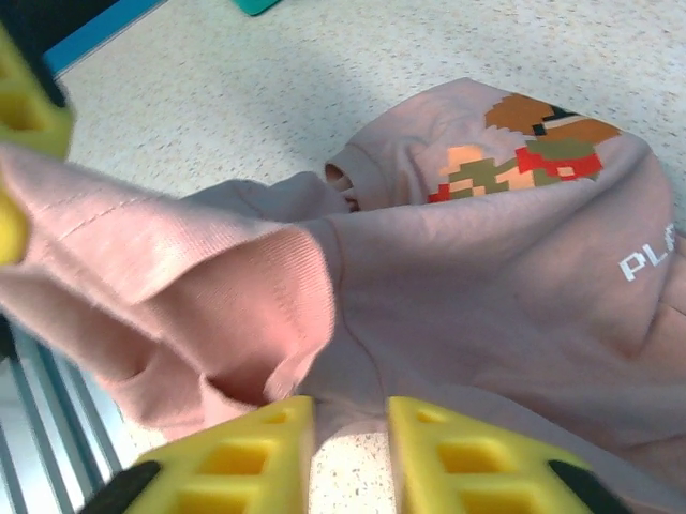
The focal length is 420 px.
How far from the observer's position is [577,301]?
0.717 feet

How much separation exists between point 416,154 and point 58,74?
509mm

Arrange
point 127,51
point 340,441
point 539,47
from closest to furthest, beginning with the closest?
point 340,441, point 539,47, point 127,51

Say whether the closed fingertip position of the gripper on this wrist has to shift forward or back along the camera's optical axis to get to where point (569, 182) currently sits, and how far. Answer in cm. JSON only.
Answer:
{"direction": "forward", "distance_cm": 10.8}

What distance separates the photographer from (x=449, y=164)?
10.64 inches

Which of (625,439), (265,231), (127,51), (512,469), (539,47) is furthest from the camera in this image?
(127,51)

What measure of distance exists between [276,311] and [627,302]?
0.655ft

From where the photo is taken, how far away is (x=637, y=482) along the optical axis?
0.182m

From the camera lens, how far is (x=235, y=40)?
1.553 ft

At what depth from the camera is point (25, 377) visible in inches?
13.43

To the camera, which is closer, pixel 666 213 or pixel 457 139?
pixel 666 213

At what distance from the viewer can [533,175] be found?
23.7cm

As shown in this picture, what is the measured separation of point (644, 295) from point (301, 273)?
0.205m

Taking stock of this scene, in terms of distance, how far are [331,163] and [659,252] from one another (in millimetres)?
222

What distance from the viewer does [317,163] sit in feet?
1.210

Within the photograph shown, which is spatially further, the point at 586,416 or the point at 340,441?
the point at 340,441

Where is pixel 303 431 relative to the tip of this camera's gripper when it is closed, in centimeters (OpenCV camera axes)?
(-0.9, -0.3, -1.5)

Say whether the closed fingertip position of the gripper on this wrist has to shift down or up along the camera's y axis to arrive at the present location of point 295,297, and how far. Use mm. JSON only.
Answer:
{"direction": "up", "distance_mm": 26}

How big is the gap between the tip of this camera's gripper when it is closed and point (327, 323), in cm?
2.1

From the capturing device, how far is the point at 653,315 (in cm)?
22.1

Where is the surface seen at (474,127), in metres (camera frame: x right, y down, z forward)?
(0.090, -0.092, 0.289)

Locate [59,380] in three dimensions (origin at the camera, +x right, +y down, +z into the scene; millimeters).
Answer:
(-229, 96, 333)

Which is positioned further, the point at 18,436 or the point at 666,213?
the point at 18,436

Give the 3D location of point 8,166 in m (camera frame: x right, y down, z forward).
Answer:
(-0.070, -0.020, 0.087)

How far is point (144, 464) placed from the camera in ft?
0.208

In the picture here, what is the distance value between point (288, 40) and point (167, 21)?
0.606 feet

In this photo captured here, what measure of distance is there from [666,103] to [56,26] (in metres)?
0.715
